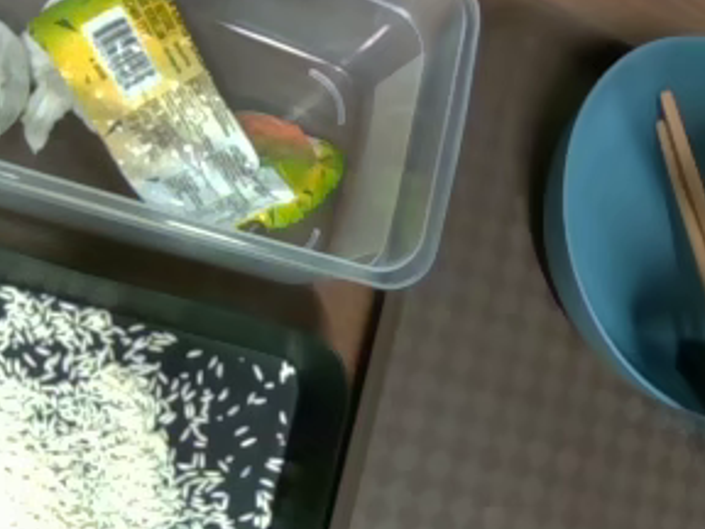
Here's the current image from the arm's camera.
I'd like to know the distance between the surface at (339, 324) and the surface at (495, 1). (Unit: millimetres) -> 203
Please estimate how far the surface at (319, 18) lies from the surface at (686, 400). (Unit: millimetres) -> 258
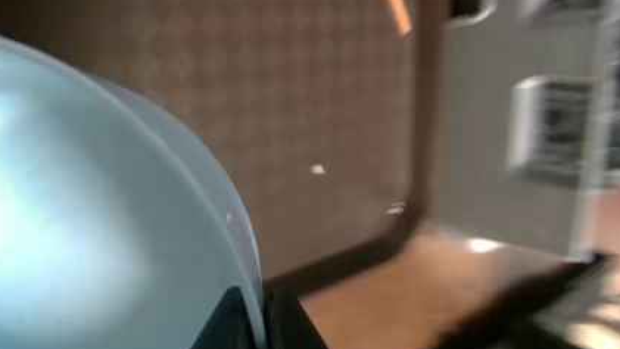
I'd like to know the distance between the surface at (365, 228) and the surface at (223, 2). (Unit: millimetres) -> 177
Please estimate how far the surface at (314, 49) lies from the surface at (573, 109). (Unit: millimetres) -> 152
